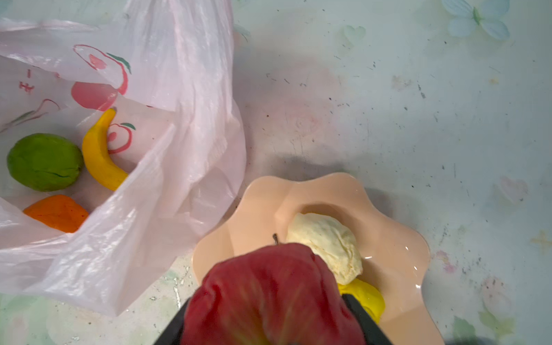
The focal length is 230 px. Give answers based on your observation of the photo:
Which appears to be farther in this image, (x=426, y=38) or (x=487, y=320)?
(x=426, y=38)

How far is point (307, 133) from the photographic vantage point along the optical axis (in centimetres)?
34.1

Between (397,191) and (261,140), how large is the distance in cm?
19.7

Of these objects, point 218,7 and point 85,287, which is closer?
point 218,7

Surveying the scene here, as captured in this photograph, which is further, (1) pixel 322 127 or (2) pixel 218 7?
(1) pixel 322 127

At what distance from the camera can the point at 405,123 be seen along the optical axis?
0.344m

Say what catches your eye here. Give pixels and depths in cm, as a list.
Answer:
- plate [253,209]: 27.0 cm
- red apple [263,298]: 7.1 cm

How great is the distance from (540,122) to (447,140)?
0.438 ft

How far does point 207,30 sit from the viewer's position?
0.132 meters

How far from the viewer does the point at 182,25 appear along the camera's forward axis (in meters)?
0.133

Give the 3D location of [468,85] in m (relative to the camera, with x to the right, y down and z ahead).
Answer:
(0.283, -0.121, 0.356)

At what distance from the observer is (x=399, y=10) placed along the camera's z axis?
38.4cm

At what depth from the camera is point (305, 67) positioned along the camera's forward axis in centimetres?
36.3

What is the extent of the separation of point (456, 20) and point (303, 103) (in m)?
0.275

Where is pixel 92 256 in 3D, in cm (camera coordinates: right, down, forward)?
(-12.2, 5.2, 14.8)

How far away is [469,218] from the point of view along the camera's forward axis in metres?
0.316

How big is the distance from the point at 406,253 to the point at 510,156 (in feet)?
0.738

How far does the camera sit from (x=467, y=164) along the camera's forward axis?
1.086 feet
